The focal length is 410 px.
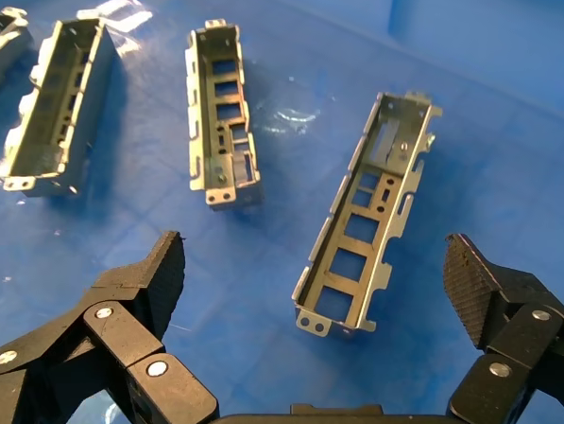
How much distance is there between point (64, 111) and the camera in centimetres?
26.9

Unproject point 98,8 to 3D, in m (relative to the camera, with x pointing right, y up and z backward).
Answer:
(-0.146, 0.163, -0.335)

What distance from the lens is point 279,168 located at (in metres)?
0.259

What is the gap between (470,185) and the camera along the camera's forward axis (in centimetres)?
24.5

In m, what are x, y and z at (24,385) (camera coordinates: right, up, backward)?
(-0.050, -0.034, -0.080)

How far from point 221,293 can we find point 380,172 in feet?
0.373

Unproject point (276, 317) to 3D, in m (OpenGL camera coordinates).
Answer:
(-0.003, -0.055, -0.214)

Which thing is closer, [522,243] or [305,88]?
[522,243]

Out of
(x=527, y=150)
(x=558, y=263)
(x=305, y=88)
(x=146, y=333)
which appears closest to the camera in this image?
(x=146, y=333)

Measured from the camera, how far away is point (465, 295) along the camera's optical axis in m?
0.133

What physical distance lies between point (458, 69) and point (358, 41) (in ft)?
0.249

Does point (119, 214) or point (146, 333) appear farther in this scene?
point (119, 214)

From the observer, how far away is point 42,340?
0.093 meters

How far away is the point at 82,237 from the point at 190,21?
0.194 metres

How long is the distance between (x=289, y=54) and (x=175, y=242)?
0.702 ft

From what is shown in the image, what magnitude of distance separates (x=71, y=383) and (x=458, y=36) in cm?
29.7

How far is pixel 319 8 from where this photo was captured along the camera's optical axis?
31.8 centimetres

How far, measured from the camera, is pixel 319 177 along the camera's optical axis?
257 millimetres

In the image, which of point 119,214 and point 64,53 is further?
point 64,53

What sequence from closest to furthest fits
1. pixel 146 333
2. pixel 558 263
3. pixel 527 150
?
pixel 146 333
pixel 558 263
pixel 527 150

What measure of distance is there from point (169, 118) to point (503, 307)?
236 mm

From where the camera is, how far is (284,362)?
0.203 metres

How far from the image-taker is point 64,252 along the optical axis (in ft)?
0.758
